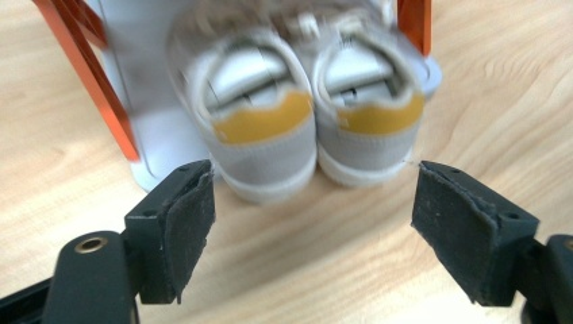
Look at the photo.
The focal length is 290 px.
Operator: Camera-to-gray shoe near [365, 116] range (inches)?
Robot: 5.7 in
